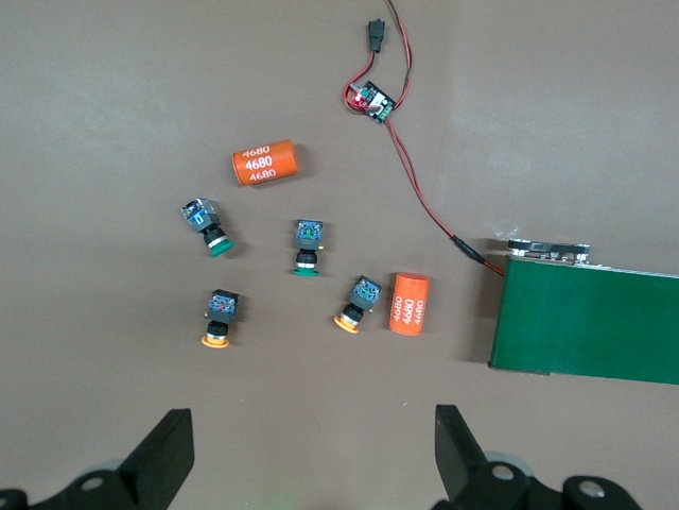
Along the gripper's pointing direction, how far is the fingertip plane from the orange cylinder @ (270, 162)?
38.5 cm
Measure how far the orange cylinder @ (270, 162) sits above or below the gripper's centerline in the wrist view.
15.6 cm up
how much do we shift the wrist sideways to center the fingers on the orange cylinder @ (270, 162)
8.5 cm to the left
